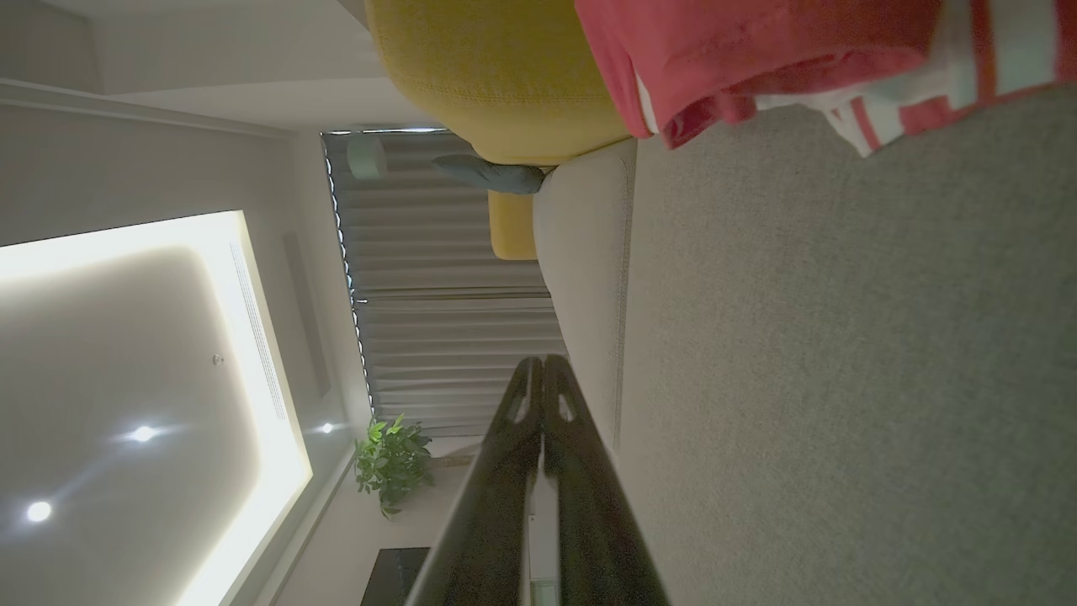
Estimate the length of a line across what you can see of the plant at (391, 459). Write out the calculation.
Actual size ≈ 71.4 cm
Endpoints: (359, 485), (423, 435)
Size in the image = √((423 - 359)² + (485 - 435)²) = 81 px
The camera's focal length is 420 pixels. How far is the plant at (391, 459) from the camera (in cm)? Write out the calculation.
Distance from the camera = focal length · actual size / size in the image = 420 · 71.4 / 81 = 370.2 cm
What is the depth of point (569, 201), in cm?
103.6
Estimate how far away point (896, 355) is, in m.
0.13
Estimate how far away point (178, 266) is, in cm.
234.4
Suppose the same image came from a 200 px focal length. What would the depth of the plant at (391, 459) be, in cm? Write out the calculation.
Distance from the camera = focal length · actual size / size in the image = 200 · 71.4 / 81 = 176.3 cm
